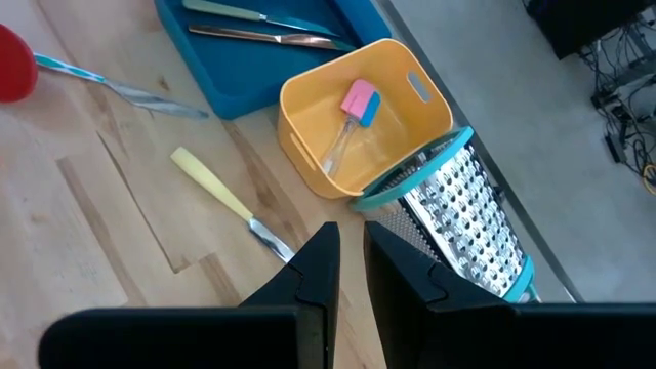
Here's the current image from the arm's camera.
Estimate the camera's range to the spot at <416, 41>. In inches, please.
About 71.0 in.
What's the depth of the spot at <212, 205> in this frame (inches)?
About 14.3 in.
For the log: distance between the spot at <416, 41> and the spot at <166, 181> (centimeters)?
About 176.5 cm.
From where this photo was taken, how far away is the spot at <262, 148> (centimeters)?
About 40.3 cm.
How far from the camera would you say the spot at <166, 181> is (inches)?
About 13.9 in.
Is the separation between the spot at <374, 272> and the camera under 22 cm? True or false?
True.
